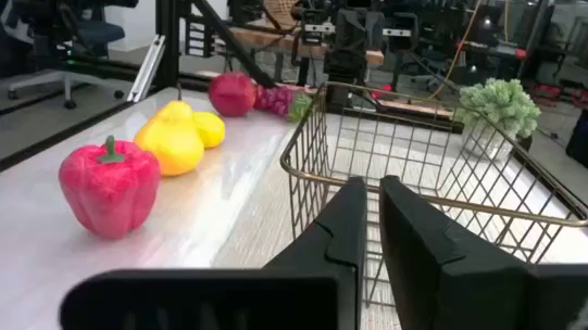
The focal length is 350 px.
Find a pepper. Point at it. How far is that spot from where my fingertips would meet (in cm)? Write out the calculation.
Where the fingertips would meet: pixel (379, 195), depth ≈ 10.9 cm
Pepper: pixel (110, 172), depth ≈ 28.8 cm
Ahead = object depth - fingertip depth = 28.8 - 10.9 = 17.9 cm
Right of the fingertips ≈ -20.4 cm
Down from the fingertips ≈ 1.2 cm
Distance = √(ahead² + right² + down²) = √(17.9² + (-20.4)² + 1.2²) = 27.2 cm
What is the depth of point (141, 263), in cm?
29.4
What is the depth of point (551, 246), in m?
0.42
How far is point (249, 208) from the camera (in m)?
0.39
